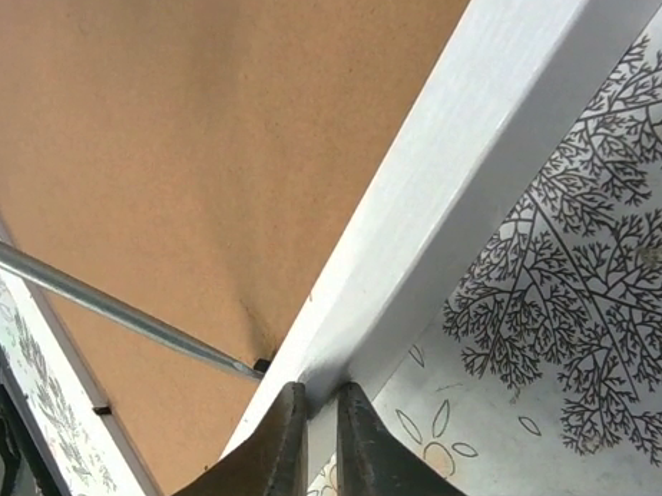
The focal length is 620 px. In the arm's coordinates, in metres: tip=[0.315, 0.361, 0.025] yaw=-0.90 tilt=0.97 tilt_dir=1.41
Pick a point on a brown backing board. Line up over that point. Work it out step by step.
Brown backing board: pixel (175, 102)
Spot straight below the gripper: (381, 374)
Error right in the picture ≈ -0.055 m
Error up in the picture ≈ 0.072 m
Picture right, in the arm's axes = (cos(yaw), sin(yaw)) = (cos(-0.90), sin(-0.90)) = (0.622, -0.783)
Picture up, in the arm's axes = (-sin(yaw), cos(yaw)) = (0.783, 0.622)
Move = error right * picture right + error up * picture up = -0.055 * (0.622, -0.783) + 0.072 * (0.783, 0.622) = (0.022, 0.088) m
Goal = tip + move = (0.315, 0.361) + (0.022, 0.088) = (0.337, 0.449) m
Length of the move = sqrt(0.022^2 + 0.088^2) = 0.091 m
Lined up already (within 0.02 m)? 0.091 >= 0.02, so no
